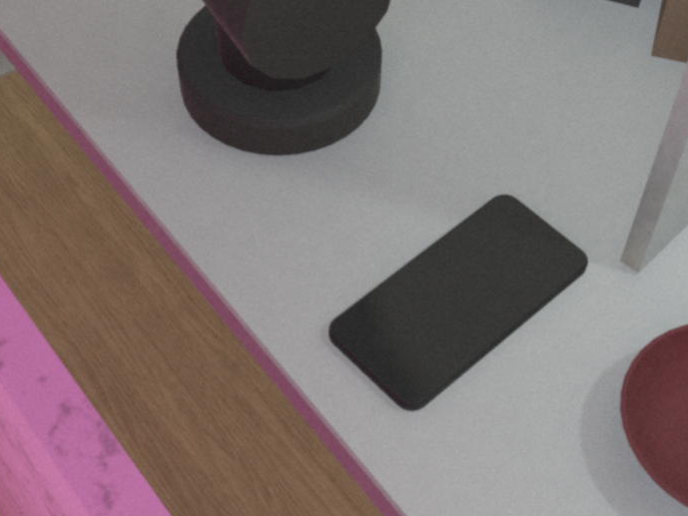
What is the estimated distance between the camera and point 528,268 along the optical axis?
28.87 inches

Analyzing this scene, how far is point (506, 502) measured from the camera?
2.137 feet

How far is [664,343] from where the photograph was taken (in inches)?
26.79

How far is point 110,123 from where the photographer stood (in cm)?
81.1

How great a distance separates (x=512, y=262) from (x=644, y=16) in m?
0.258

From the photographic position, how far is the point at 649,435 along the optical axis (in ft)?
2.186

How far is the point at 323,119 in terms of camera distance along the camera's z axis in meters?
0.773

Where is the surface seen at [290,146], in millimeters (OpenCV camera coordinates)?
(-35, -73, 784)

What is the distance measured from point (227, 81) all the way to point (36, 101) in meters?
1.266

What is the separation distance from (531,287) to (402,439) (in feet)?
0.422

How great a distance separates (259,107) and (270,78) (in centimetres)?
2.0

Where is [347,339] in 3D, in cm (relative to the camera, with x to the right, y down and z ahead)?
(0.2, 4.8, 70.2)

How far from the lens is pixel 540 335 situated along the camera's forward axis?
2.345 ft

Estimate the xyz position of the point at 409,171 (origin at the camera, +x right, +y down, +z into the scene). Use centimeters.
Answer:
(4.3, -5.7, 78.8)

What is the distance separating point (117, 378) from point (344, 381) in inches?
40.29

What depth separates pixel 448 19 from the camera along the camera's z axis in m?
0.873

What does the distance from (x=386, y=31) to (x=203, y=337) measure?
913 millimetres

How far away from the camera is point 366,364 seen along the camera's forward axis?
692 millimetres
